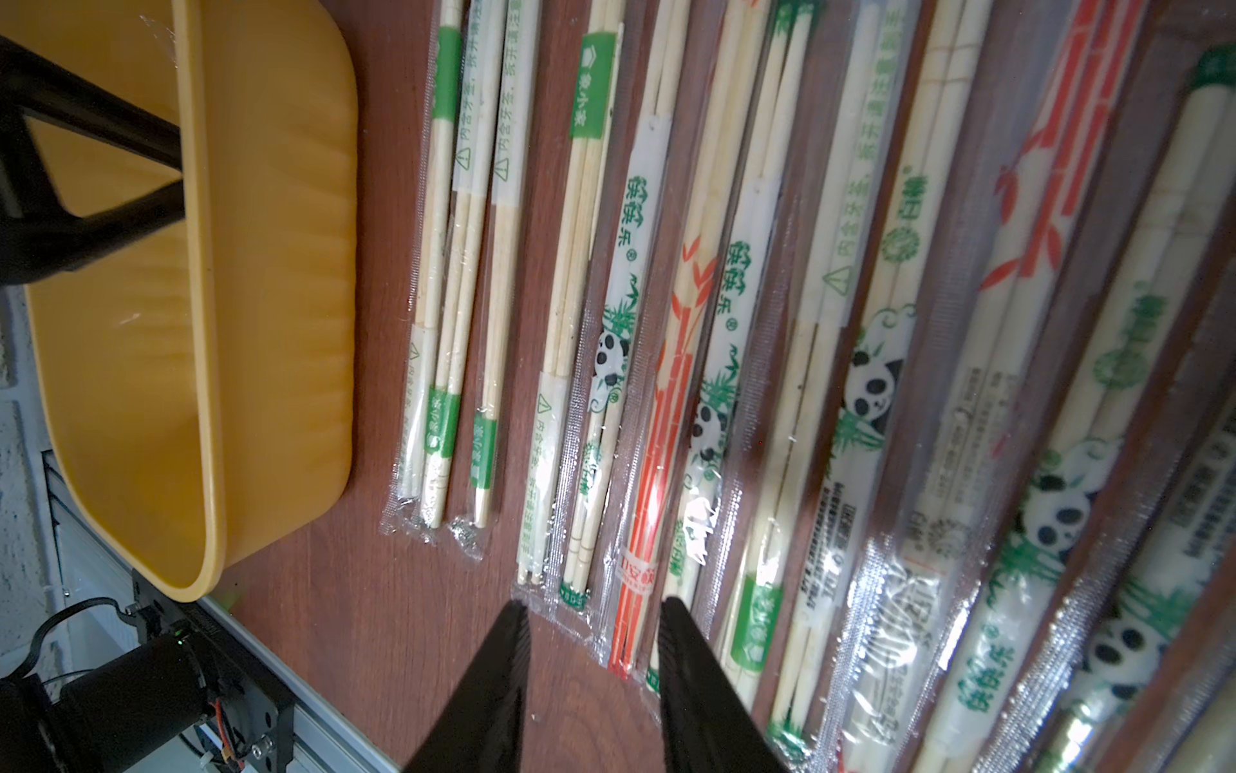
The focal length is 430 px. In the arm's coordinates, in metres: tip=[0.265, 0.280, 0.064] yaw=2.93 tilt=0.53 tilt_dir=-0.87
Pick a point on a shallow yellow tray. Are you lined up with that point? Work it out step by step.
Shallow yellow tray: at (234, 347)
Going straight down, the gripper lands at: (671, 531)
Offset right in the image ~ -0.137 m
Offset up in the image ~ 0.053 m
Image right, in the arm's axes = (cos(yaw), sin(yaw)) = (cos(2.93), sin(2.93)) = (-0.978, 0.210)
Image up, in the arm's axes = (-sin(yaw), cos(yaw)) = (-0.210, -0.978)
Move = offset right * image right + offset up * image up = -0.137 * (-0.978, 0.210) + 0.053 * (-0.210, -0.978) = (0.123, -0.081) m
Target = tip + move = (0.265, 0.280) + (0.123, -0.081) = (0.388, 0.199) m
Length of the move = sqrt(0.123**2 + (-0.081)**2) = 0.147 m
Lined up (within 0.02 m)? 0.147 >= 0.02, so no
